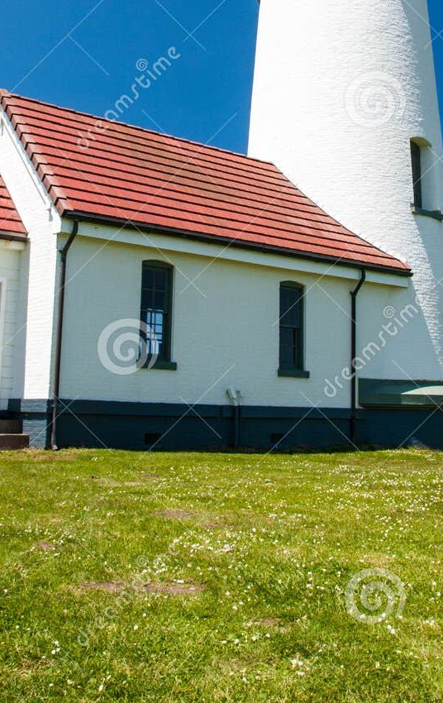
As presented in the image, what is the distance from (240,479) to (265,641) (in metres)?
7.47

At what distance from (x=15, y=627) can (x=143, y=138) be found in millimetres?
16581

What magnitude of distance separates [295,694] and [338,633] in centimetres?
92

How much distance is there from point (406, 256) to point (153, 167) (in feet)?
24.8

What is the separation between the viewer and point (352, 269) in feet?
68.6

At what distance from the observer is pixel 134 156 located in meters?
19.3

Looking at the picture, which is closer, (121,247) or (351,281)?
(121,247)

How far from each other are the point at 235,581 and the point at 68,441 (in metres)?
10.1

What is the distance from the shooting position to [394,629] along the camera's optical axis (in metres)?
5.55

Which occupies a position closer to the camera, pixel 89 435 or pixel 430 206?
pixel 89 435

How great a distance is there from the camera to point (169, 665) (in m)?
4.96

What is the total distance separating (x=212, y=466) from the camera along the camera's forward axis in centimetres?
1448

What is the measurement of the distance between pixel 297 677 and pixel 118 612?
1450 millimetres

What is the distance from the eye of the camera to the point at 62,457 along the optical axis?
14.7 metres

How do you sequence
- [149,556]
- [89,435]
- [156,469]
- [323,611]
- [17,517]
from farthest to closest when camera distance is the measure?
1. [89,435]
2. [156,469]
3. [17,517]
4. [149,556]
5. [323,611]

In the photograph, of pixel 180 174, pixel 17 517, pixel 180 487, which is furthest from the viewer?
pixel 180 174

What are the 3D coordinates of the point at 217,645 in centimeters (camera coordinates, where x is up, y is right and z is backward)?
(-174, -2, -526)

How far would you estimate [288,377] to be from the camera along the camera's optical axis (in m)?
19.8

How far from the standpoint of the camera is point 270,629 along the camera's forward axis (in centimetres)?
552

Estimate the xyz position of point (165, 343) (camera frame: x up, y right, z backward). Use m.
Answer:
(0.19, -1.17, -17.73)

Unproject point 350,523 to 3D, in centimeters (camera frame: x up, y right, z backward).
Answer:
(-179, 137, -906)

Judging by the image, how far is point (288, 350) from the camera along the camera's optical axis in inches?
794
